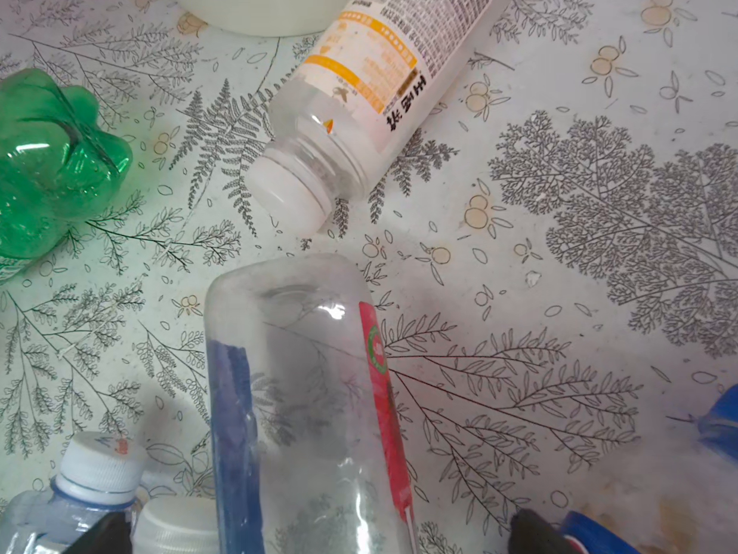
Moving a pointer leftward across the image, is the orange-labelled bottle near [379, 70] reached after the white-capped bottle near [175, 535]?
no

If the orange-labelled bottle near [379, 70] were pushed directly away from the white-capped bottle near [175, 535], would it move to the left or right in the image?
right

